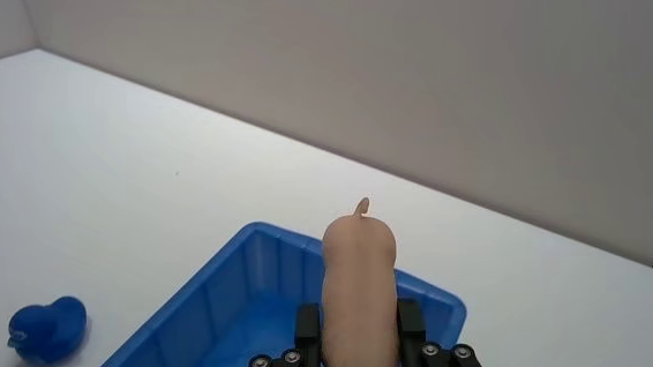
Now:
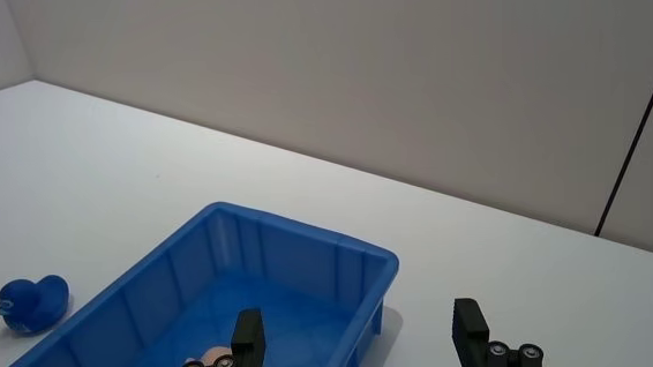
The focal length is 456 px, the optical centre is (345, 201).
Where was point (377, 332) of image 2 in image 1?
out of view
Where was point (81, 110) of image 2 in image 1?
[89, 88]
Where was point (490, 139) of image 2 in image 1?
[549, 155]
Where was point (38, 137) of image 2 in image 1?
[43, 119]
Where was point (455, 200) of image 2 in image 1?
[501, 216]
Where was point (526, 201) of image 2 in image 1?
[580, 223]
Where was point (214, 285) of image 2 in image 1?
[247, 311]
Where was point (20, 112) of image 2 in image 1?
[22, 87]
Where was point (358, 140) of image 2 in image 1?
[397, 143]
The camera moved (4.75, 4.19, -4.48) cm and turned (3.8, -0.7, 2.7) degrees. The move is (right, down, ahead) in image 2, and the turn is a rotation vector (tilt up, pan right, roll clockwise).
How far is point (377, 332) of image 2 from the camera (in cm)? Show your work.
Same point in image 1: out of view, so can't triangulate
Estimated depth ≈ 37.0 cm
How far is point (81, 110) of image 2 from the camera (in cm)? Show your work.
Same point in image 1: (89, 88)
Lens distortion: small
Without the rotation = (89, 88) rotated by (-3.8, 0.7, -2.7) degrees = (95, 132)
Disparity in y = 132 - 110 = 22 px
Pixels from centre = 132 - 201 = -69 px
Depth = (focal length * move down - pixels from centre * move ahead) / disparity = (456 * 4.19 - (-69) * (-4.48)) / 22 = (1910.64 - 309.12) / 22 = 1601.52 / 22 = 72.8 cm
